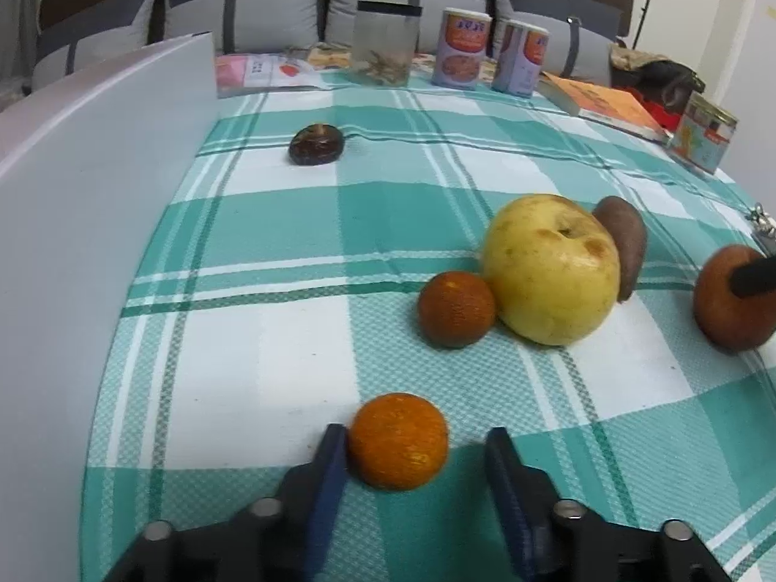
Question: Judging sizes from this photo as if everything were the same distance away, would you overestimate or underestimate the size of the yellow apple relative to the dark wrinkled round fruit located at (319, 142)?
Answer: overestimate

Question: Starting at the yellow apple in the picture, which direction, right or left, leads horizontally to the small bright orange located at (396, 436)?
Answer: left

Question: If the yellow apple and the small bright orange located at (396, 436) swapped places, which one would move rightward in the picture, the small bright orange located at (396, 436) or the yellow apple?
Answer: the small bright orange

Question: Judging sizes from this photo as if everything were the same distance away, would you underestimate or overestimate the size of the dark wrinkled round fruit located at (319, 142) relative to the small bright orange located at (396, 436)?
Answer: underestimate

Question: Cutting away the image from the bottom up, is the yellow apple gone before the dark wrinkled round fruit located at (319, 142)?
Answer: yes

